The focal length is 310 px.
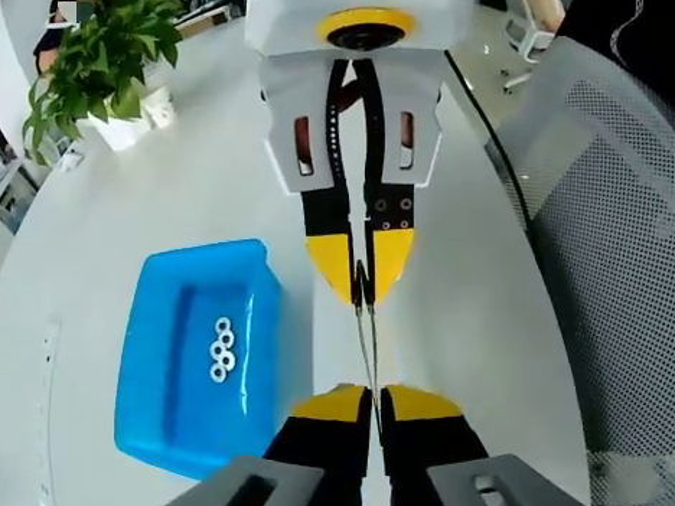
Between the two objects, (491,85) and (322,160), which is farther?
(491,85)

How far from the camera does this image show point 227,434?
187 millimetres

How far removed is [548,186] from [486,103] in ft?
5.610

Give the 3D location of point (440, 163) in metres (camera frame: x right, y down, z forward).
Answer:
(0.107, -0.095, 0.298)

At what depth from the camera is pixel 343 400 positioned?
97 mm

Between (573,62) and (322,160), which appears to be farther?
(573,62)

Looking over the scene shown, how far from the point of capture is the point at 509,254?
0.740 feet

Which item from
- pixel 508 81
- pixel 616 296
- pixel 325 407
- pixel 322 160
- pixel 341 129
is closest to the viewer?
pixel 325 407

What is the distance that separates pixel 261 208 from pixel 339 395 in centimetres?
24.3

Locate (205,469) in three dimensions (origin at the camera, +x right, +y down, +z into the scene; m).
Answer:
(-0.084, 0.129, 0.137)

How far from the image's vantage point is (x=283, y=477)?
52mm

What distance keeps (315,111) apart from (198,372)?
21.4 cm

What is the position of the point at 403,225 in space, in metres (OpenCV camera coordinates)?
(0.031, -0.013, 0.143)

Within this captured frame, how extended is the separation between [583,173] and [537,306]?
0.140 metres

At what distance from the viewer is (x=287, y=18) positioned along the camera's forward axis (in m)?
0.062

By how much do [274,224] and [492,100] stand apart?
1888mm

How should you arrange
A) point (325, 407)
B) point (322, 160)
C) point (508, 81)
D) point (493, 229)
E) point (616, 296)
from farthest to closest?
1. point (508, 81)
2. point (493, 229)
3. point (616, 296)
4. point (322, 160)
5. point (325, 407)

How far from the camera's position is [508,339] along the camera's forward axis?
0.189 metres

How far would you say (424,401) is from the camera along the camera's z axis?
8.8 centimetres

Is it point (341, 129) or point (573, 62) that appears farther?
point (341, 129)

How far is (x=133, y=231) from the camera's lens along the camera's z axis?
13.42 inches

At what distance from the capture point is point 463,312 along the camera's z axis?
0.209m

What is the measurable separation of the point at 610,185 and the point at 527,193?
0.107 m
